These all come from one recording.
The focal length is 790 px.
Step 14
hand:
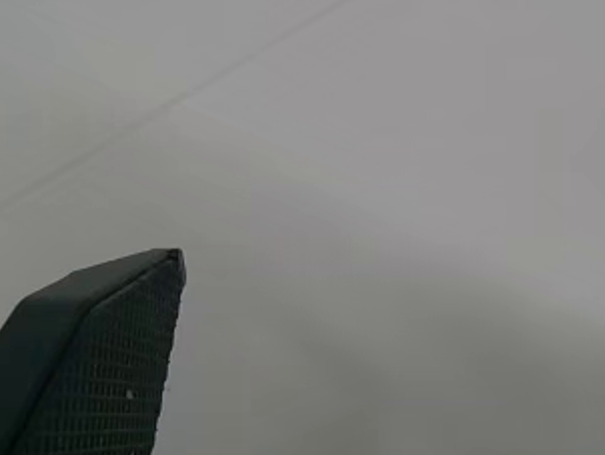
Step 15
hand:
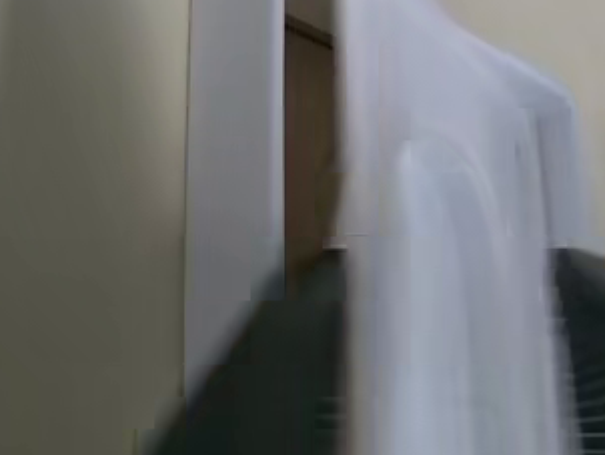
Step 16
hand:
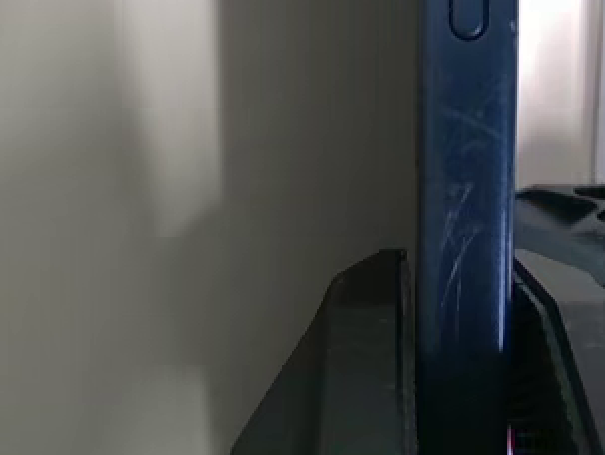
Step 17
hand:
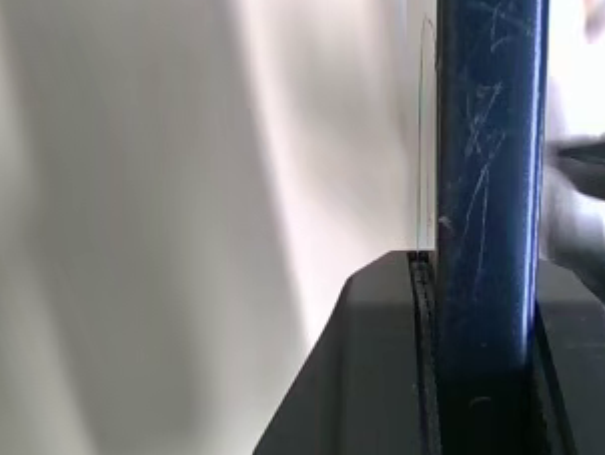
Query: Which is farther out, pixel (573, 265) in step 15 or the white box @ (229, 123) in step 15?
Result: the white box @ (229, 123) in step 15
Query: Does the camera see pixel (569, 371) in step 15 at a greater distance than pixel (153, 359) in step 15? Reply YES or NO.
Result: NO
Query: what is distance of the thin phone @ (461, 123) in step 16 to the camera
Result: 7.2 cm
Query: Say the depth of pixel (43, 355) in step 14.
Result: 7.0 cm
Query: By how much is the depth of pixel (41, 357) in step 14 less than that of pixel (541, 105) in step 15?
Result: 12.8 cm
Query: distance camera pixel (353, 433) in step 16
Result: 6.5 cm
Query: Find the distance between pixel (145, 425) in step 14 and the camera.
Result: 9.0 cm
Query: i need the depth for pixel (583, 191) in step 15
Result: 21.0 cm
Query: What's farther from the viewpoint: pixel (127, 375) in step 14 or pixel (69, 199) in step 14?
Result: pixel (69, 199) in step 14
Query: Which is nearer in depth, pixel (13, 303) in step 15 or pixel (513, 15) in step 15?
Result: pixel (13, 303) in step 15
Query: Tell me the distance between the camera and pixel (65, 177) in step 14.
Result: 27.3 cm
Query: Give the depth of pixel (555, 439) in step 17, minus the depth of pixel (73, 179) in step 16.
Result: -2.1 cm
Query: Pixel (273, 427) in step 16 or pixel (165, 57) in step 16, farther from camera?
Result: pixel (165, 57) in step 16
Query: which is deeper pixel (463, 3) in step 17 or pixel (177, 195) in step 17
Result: pixel (177, 195) in step 17
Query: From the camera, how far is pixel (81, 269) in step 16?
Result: 8.5 cm
